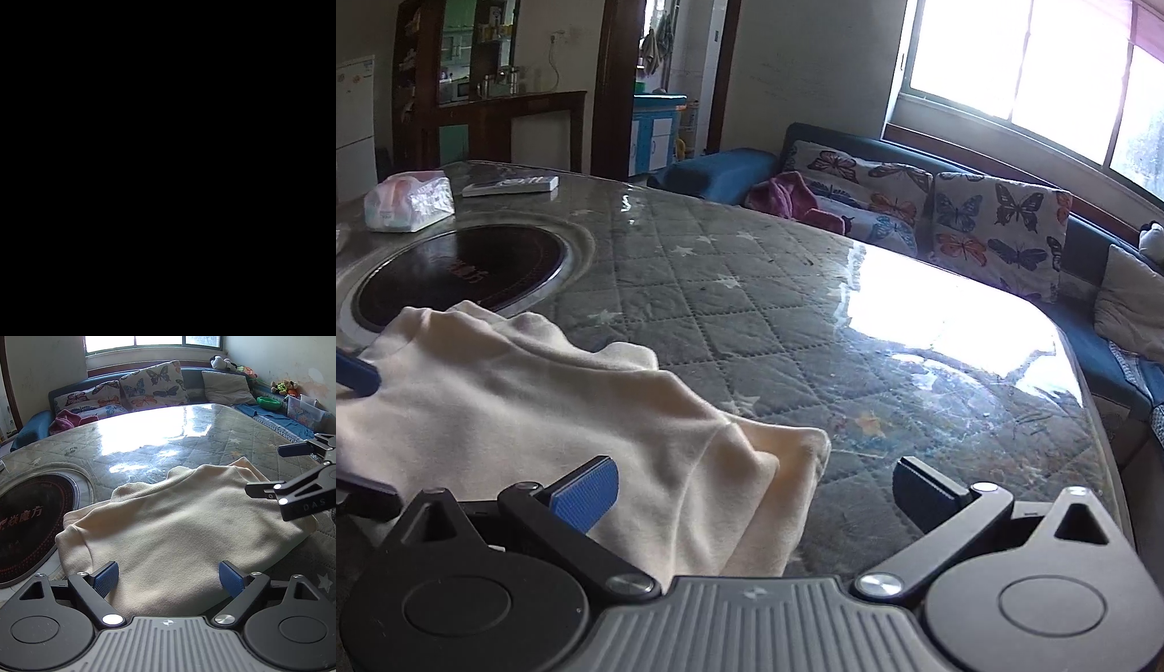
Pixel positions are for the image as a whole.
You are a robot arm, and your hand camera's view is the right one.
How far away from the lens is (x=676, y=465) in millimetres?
177

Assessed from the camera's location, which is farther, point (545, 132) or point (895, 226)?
point (545, 132)

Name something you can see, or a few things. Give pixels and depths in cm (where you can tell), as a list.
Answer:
- window [1041,77]
- blue sofa [1098,247]: 137.3 cm

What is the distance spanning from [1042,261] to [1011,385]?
1.54 metres

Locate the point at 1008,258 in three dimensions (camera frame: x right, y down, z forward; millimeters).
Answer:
(1038, -326, 1473)

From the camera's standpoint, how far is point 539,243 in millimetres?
415

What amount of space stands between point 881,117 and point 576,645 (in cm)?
207.8

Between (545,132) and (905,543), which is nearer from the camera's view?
(905,543)

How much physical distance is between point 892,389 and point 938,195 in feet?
5.17

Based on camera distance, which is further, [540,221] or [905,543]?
[540,221]

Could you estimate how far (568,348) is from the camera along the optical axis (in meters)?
0.24

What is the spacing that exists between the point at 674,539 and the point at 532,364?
0.13m

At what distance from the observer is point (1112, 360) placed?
1.12 meters

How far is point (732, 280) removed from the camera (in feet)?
1.26

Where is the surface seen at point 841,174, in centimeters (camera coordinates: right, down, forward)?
(37.7, -67.6, 166.0)

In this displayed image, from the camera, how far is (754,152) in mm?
1764

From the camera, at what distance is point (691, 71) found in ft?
12.57

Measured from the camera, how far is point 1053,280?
1.43 metres
